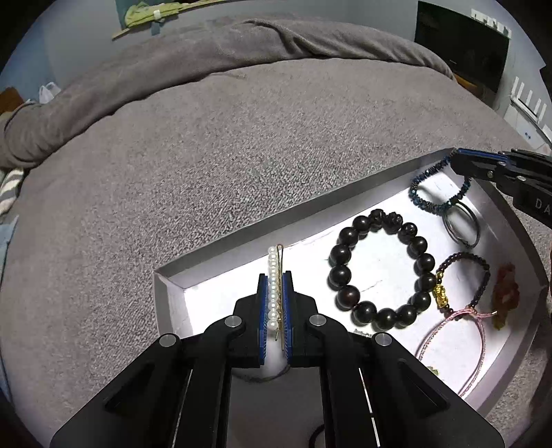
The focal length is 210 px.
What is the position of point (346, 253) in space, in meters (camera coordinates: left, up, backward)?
(-0.047, -0.017, -0.135)

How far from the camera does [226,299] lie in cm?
13.5

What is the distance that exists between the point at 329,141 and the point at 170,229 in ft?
0.606

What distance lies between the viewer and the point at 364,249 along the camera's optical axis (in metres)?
0.144

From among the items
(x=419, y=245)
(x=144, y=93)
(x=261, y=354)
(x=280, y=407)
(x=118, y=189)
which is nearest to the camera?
(x=261, y=354)

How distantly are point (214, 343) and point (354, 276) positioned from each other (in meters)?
0.103

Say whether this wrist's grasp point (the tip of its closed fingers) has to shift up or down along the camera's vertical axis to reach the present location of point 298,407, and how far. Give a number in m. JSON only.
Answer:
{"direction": "down", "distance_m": 0.072}

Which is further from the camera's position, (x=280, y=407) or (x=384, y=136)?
(x=384, y=136)

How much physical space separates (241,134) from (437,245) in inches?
9.26

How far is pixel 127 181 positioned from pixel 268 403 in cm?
26.8

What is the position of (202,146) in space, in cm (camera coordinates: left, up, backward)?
(8.7, 9.6, -22.8)

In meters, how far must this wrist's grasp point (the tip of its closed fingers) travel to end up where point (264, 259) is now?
0.022

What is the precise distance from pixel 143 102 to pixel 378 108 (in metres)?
0.474

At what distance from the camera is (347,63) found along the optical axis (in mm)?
396

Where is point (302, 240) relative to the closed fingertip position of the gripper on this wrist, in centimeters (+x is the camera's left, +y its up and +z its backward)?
(-1.9, 2.6, -2.1)

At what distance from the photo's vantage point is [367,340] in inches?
2.74

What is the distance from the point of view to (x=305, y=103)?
269mm

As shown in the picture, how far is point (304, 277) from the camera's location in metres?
0.138

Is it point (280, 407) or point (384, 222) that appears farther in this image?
point (384, 222)

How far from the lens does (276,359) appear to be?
0.111 m

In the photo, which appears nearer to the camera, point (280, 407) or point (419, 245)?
point (280, 407)

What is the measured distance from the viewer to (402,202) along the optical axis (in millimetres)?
160

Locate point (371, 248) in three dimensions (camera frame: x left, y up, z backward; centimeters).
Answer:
(-6.9, -1.5, -14.4)

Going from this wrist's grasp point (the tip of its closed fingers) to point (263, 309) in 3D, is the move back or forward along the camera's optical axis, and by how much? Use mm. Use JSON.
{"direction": "back", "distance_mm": 40}

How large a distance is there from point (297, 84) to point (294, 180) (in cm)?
24.7

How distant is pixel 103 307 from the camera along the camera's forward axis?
0.130 m

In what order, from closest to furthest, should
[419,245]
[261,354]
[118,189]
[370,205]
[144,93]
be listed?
[261,354], [419,245], [370,205], [118,189], [144,93]
